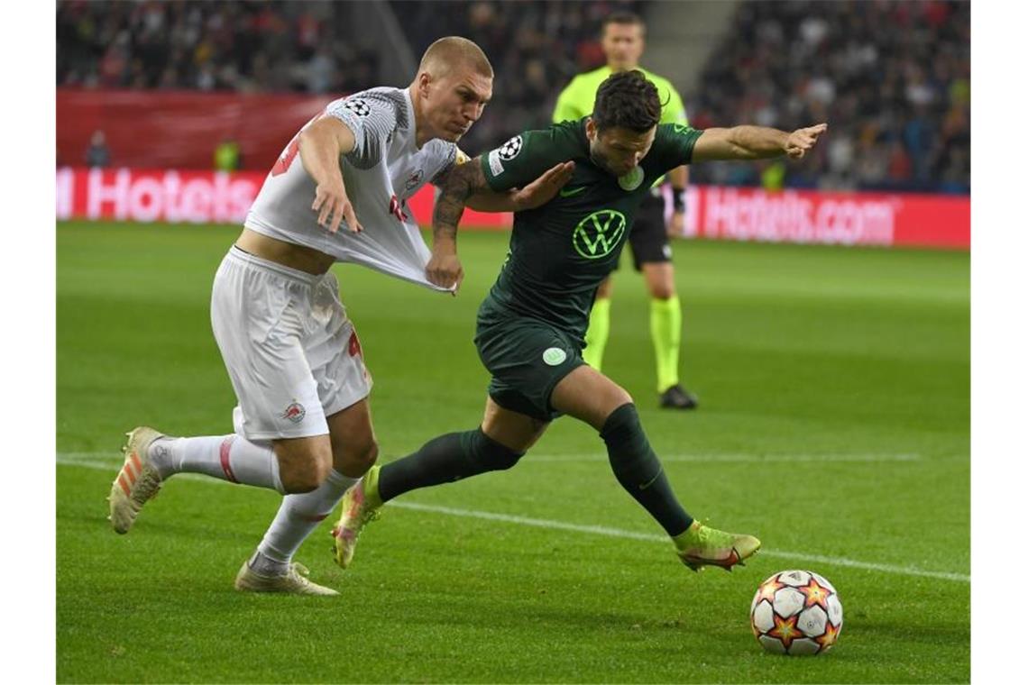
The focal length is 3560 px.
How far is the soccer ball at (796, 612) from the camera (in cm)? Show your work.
Endpoints: (749, 613), (843, 613)
Physical size ≈ 28.6 cm
Size in pixels = 843 − 749 = 94 px
Depth = focal length × physical size ÷ size in pixels = 3560 × 28.6 ÷ 94 = 1083.1 cm
